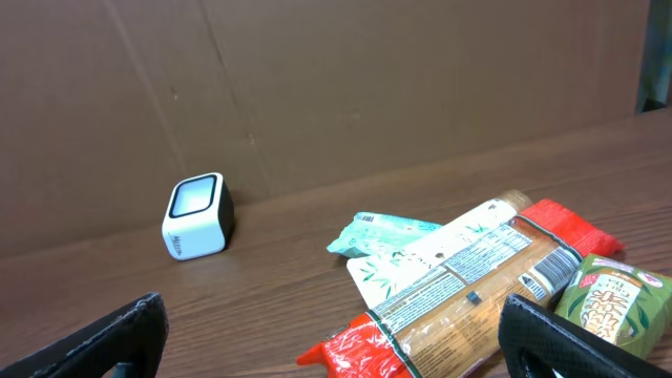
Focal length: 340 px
If y increases upward from the bottom of the image, is the y of the scanner at (x=197, y=214) minus the y of the red-ended packet at (x=474, y=305) negative or positive?
Answer: Positive.
If someone behind the camera can't find the red-ended packet at (x=474, y=305), should I say check to the left or right of the scanner at (x=197, y=214)?
Answer: Right.
A list sorted from nearest to farthest from the camera puts the scanner at (x=197, y=214) before the red-ended packet at (x=474, y=305). Is that order correct or wrong?
Answer: Wrong.
When the wrist drifts right in the image from above the red-ended packet at (x=474, y=305), is it going toward or away from the scanner at (x=197, y=214)?
Answer: Away from.
Suppose the photo is turned upside down. Does the red-ended packet at (x=474, y=305) end up nearer the top than the scanner at (x=197, y=214)?
Answer: Yes.
